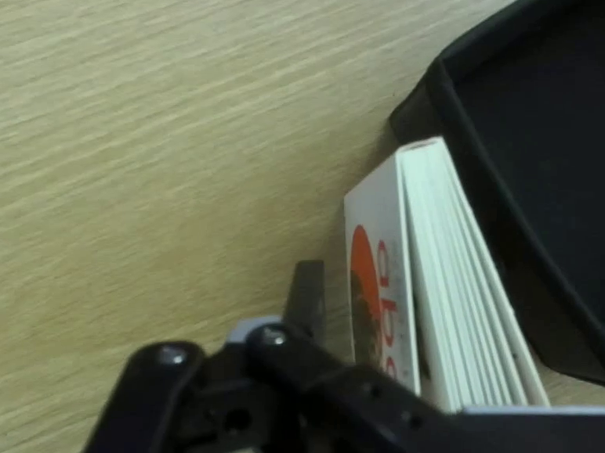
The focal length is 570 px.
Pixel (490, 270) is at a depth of 14.0 centimeters.
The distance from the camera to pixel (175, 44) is 23.9 centimeters.
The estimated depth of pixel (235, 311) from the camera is 23.1 centimeters.
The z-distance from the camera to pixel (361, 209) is 18.5 centimeters.
